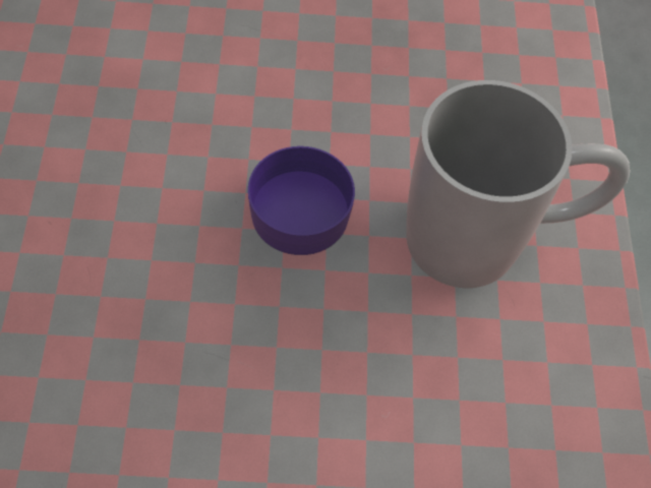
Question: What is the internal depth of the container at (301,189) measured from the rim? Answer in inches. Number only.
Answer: 0.8

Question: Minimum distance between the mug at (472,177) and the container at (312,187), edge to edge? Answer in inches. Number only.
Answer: 1.1

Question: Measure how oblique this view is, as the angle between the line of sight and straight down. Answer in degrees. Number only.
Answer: 31

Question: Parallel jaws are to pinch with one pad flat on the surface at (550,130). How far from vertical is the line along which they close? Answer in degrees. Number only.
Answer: 90

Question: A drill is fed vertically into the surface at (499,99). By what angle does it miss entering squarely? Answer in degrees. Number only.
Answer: 90

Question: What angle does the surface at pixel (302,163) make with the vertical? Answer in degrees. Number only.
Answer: 4

